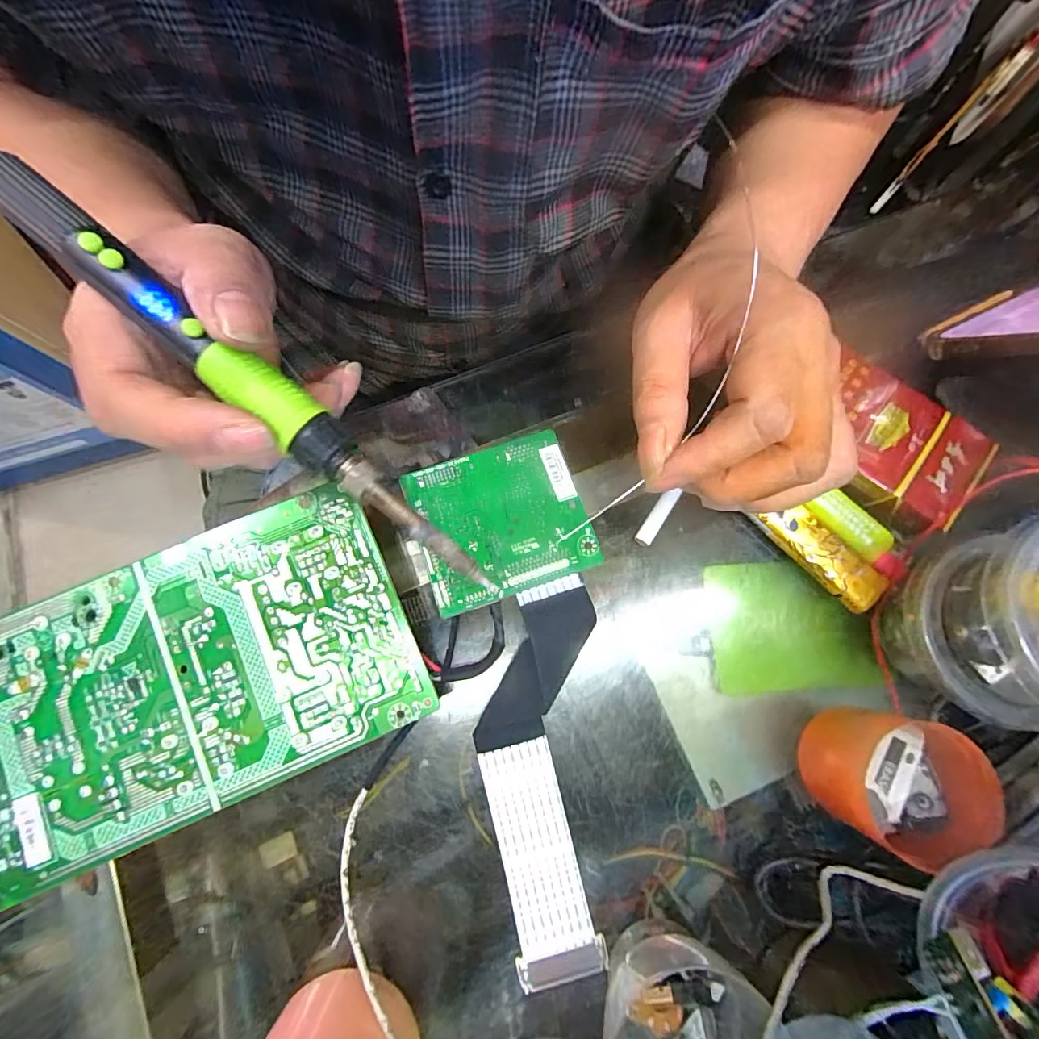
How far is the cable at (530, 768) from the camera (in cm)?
20.9
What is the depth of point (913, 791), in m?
0.17
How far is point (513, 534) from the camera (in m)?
0.22
